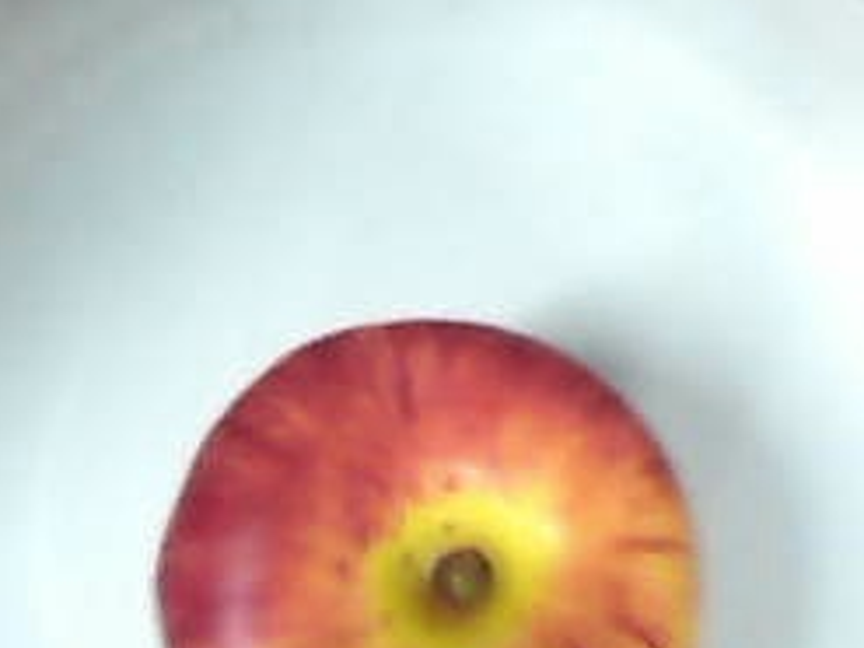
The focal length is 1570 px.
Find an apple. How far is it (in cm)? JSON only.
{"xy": [432, 583], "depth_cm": 18.3}
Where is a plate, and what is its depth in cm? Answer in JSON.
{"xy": [323, 64], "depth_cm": 24.6}
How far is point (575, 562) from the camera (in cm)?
18.2
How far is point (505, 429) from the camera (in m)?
0.181
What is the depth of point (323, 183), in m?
0.248
